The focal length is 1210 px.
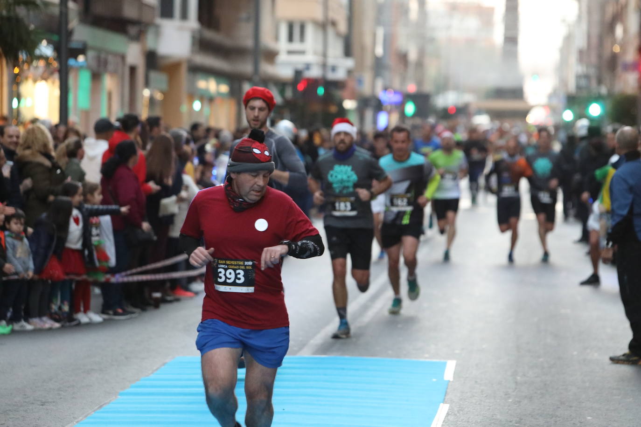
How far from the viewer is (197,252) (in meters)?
5.94

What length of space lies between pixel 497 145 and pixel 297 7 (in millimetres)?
47444

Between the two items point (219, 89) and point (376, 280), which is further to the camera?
point (219, 89)

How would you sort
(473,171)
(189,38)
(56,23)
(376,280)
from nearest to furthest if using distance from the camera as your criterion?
(376,280) → (56,23) → (473,171) → (189,38)

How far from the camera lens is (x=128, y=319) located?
12070 mm

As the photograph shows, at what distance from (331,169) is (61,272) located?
2.68m

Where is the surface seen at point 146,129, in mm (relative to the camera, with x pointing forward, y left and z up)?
(15008, 2150, 1036)

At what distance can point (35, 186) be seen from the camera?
1147 cm

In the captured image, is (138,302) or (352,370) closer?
(352,370)

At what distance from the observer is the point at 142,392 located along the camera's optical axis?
8375 mm

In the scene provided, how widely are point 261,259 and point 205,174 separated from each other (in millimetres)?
10996

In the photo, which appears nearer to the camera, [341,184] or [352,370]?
[352,370]

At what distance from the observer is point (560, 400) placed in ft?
27.6

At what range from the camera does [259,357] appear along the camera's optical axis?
19.8 feet

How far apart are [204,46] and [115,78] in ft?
36.9

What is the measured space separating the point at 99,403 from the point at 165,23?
2989cm

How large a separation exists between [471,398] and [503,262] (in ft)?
33.3

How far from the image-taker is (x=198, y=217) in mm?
6168

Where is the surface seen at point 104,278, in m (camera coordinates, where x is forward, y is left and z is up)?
(11.76, 2.09, -0.64)

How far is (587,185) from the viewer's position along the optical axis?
62.6ft

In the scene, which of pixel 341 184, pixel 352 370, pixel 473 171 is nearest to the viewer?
pixel 352 370

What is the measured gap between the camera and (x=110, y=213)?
1181cm

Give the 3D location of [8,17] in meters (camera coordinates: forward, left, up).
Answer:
(14.63, 3.77, 2.36)
